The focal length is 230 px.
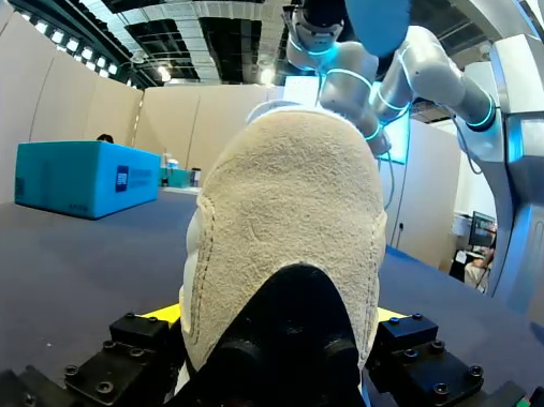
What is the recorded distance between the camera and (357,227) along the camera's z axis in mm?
70

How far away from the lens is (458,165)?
6.732ft

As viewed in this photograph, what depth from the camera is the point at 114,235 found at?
272 millimetres

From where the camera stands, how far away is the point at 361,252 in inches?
2.69

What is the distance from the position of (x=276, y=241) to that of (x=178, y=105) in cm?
278.4

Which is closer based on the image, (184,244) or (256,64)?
(184,244)

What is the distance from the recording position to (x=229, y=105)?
2.291m

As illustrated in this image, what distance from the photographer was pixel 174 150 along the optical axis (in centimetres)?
237.8

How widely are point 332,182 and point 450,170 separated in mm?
2927

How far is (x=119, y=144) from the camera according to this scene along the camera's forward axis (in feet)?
7.318

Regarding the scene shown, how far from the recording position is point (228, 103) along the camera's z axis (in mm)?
2291

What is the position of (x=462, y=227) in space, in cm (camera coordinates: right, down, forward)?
(234.3, 25.3, 204.5)

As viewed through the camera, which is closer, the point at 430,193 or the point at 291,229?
the point at 291,229

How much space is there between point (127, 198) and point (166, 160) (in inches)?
62.93

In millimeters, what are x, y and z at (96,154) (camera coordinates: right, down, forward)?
(-303, -89, 298)

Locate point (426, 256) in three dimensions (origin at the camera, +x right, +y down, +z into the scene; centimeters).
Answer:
(184.3, 60.7, 219.9)

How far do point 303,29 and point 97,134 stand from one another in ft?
8.492

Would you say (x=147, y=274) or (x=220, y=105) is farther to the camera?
(x=220, y=105)

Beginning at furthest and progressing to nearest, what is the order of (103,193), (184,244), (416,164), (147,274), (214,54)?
(214,54) > (416,164) > (103,193) > (184,244) > (147,274)

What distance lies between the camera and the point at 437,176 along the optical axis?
6.896ft

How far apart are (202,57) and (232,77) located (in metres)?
0.979

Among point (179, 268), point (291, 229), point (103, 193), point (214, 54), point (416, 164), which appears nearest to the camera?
point (291, 229)

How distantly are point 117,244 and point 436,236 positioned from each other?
2.904 metres
